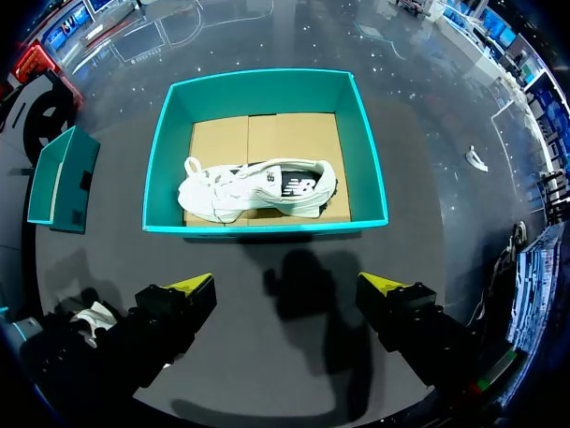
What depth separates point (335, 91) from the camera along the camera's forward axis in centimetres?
36.1

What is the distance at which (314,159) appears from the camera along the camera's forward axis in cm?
41.6

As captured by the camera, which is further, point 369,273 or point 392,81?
point 392,81

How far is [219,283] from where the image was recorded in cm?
37.1

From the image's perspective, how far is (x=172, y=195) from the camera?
342 millimetres

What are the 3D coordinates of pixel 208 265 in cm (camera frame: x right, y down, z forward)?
(-15.7, 10.6, 37.7)

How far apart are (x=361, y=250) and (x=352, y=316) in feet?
0.47

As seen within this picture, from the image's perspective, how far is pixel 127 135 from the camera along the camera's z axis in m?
0.43

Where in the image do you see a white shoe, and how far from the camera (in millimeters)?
[258,187], 289 millimeters

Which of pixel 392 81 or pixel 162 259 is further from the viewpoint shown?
pixel 392 81

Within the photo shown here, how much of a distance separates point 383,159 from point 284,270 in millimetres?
342

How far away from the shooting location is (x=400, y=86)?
1.578 feet

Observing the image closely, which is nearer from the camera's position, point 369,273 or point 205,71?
point 369,273

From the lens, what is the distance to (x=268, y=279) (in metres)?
0.38

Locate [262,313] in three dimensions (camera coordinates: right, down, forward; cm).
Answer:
(-4.5, 20.0, 36.3)

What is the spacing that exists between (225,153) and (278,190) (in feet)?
0.64

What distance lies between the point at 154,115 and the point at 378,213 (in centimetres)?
61.7

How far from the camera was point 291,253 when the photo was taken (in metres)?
0.39
